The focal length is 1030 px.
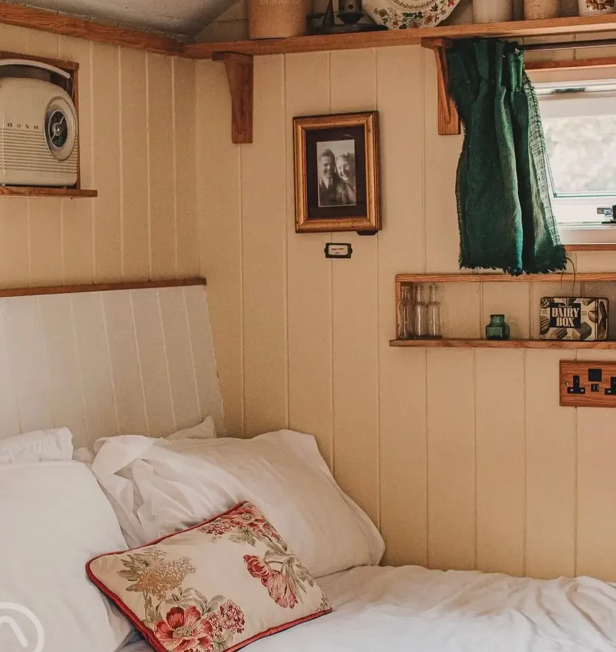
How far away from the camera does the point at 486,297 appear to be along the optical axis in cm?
291

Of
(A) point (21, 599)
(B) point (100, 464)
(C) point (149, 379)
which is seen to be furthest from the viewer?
(C) point (149, 379)

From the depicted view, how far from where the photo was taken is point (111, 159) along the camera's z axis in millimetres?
2878

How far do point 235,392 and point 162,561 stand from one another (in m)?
1.06

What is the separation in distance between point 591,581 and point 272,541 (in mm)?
859

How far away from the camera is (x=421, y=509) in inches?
119

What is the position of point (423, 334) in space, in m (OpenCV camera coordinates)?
(0.33, 0.03, 2.97)

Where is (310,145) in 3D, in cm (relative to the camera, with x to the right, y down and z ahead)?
(1, -53, 305)

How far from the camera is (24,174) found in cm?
245

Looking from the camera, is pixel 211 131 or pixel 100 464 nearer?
pixel 100 464

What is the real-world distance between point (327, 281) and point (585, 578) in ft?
3.62

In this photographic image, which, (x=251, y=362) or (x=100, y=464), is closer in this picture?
(x=100, y=464)

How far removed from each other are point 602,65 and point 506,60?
0.84 ft

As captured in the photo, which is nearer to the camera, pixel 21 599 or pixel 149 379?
pixel 21 599

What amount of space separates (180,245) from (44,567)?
1.34 meters

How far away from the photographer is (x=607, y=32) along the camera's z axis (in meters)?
2.74

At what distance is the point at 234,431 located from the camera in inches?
127

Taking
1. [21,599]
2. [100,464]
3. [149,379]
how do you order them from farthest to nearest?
1. [149,379]
2. [100,464]
3. [21,599]

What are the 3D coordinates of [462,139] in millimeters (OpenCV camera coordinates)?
(433, -521, 2875)

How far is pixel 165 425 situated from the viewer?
298cm

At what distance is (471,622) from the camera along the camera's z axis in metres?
2.38

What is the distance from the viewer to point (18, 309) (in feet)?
8.22

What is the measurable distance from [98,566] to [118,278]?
39.4 inches
